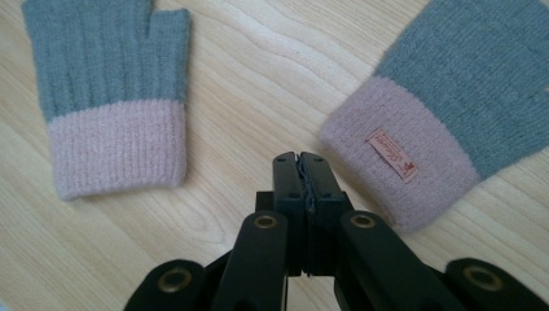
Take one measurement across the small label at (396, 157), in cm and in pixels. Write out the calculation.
Actual size: about 3.1 cm
Edges: (373, 132), (413, 176)
Size in the image = sqrt((413 - 373)^2 + (176 - 132)^2) = 59 px
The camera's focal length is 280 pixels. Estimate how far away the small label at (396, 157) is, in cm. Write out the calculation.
Distance from the camera = focal length * actual size / size in the image = 280 * 3.1 / 59 = 14.7 cm
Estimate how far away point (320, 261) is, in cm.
7.7
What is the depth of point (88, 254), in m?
0.174
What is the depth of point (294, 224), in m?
0.077
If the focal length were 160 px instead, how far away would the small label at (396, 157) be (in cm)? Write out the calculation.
Distance from the camera = focal length * actual size / size in the image = 160 * 3.1 / 59 = 8.4 cm
